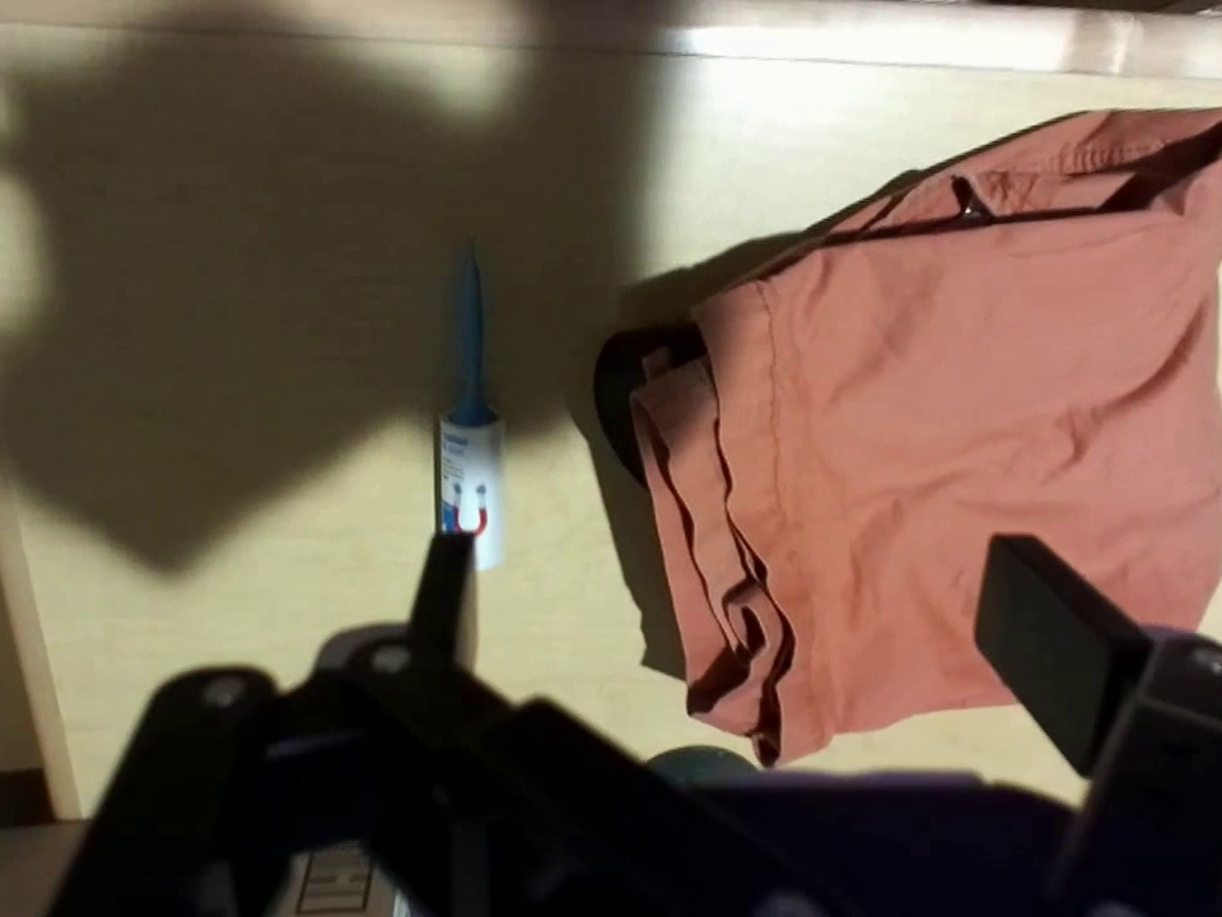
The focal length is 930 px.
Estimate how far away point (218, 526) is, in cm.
50.0
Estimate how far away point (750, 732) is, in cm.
47.7
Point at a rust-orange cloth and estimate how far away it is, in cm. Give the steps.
Location: (947, 392)
Opposite edges: (654, 509), (1216, 363)
Span in pixels = √((1216 − 654)² + (509 − 363)²) = 581 px
Real span ≈ 27.6 cm
Depth = focal length × real span ÷ span in pixels = 930 × 27.6 ÷ 581 = 44.2 cm
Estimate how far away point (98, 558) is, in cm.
50.6
